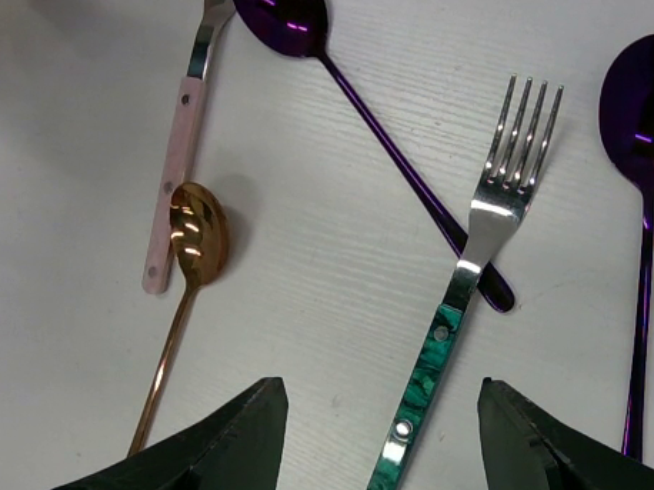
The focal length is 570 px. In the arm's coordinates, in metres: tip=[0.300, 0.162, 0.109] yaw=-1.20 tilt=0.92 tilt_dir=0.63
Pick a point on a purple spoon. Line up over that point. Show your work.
Purple spoon: at (280, 6)
Going straight down, the gripper lands at: (461, 362)
Error right in the picture ≈ -0.079 m
Error up in the picture ≈ 0.166 m
Picture right, in the arm's axes = (cos(yaw), sin(yaw)) = (cos(-1.20), sin(-1.20)) = (0.362, -0.932)
Picture up, in the arm's axes = (-sin(yaw), cos(yaw)) = (0.932, 0.362)
Move = error right × picture right + error up × picture up = -0.079 × (0.362, -0.932) + 0.166 × (0.932, 0.362) = (0.126, 0.134) m
Goal = tip + move = (0.300, 0.162) + (0.126, 0.134) = (0.426, 0.296) m
Length of the move = √(0.126² + 0.134²) = 0.184 m
Lined up already (within 0.02 m)? 0.184 ≥ 0.02, so no
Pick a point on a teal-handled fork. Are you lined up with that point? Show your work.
Teal-handled fork: at (503, 196)
Going straight down, the gripper lands at: (461, 362)
Error right in the picture ≈ 0.020 m
Error up in the picture ≈ 0.073 m
Picture right, in the arm's axes = (cos(yaw), sin(yaw)) = (cos(-1.20), sin(-1.20)) = (0.362, -0.932)
Picture up, in the arm's axes = (-sin(yaw), cos(yaw)) = (0.932, 0.362)
Move = error right × picture right + error up × picture up = 0.020 × (0.362, -0.932) + 0.073 × (0.932, 0.362) = (0.075, 0.008) m
Goal = tip + move = (0.300, 0.162) + (0.075, 0.008) = (0.375, 0.170) m
Length of the move = √(0.075² + 0.008²) = 0.075 m
Lined up (within 0.02 m)? 0.075 ≥ 0.02, so no
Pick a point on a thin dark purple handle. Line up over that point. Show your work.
Thin dark purple handle: at (493, 286)
Going straight down, the gripper lands at: (461, 362)
Error right in the picture ≈ 0.015 m
Error up in the picture ≈ 0.034 m
Picture right, in the arm's axes = (cos(yaw), sin(yaw)) = (cos(-1.20), sin(-1.20)) = (0.362, -0.932)
Picture up, in the arm's axes = (-sin(yaw), cos(yaw)) = (0.932, 0.362)
Move = error right × picture right + error up × picture up = 0.015 × (0.362, -0.932) + 0.034 × (0.932, 0.362) = (0.037, -0.002) m
Goal = tip + move = (0.300, 0.162) + (0.037, -0.002) = (0.337, 0.160) m
Length of the move = √(0.037² + (-0.002)²) = 0.037 m
Lined up already (within 0.02 m)? 0.037 ≥ 0.02, so no
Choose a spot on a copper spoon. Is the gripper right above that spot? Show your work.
Copper spoon: at (202, 239)
Going straight down, the gripper lands at: (461, 362)
Error right in the picture ≈ -0.121 m
Error up in the picture ≈ 0.059 m
Picture right, in the arm's axes = (cos(yaw), sin(yaw)) = (cos(-1.20), sin(-1.20)) = (0.362, -0.932)
Picture up, in the arm's axes = (-sin(yaw), cos(yaw)) = (0.932, 0.362)
Move = error right × picture right + error up × picture up = -0.121 × (0.362, -0.932) + 0.059 × (0.932, 0.362) = (0.011, 0.134) m
Goal = tip + move = (0.300, 0.162) + (0.011, 0.134) = (0.311, 0.296) m
Length of the move = √(0.011² + 0.134²) = 0.134 m
Lined up (within 0.02 m)? 0.134 ≥ 0.02, so no
